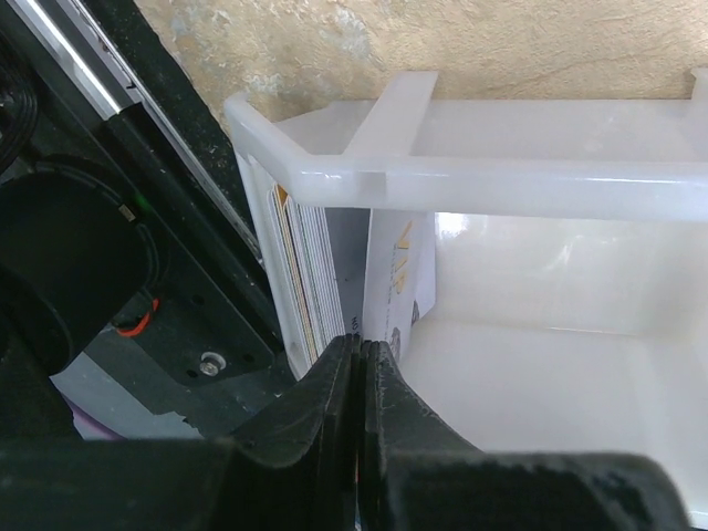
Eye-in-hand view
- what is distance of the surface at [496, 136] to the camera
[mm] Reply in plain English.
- The surface at [496, 136] lies at roughly 124 mm from the camera.
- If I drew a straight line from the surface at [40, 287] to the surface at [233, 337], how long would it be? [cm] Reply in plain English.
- Taking depth into account, the surface at [40, 287] and the surface at [233, 337] are 9.9 cm apart.
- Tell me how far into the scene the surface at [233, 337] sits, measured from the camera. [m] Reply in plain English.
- Measured from the camera, the surface at [233, 337] is 0.247 m away.
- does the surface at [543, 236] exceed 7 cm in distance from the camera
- yes
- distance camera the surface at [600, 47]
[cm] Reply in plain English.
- Seen from the camera, the surface at [600, 47] lies at a depth of 14.3 cm.
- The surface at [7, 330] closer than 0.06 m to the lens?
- no
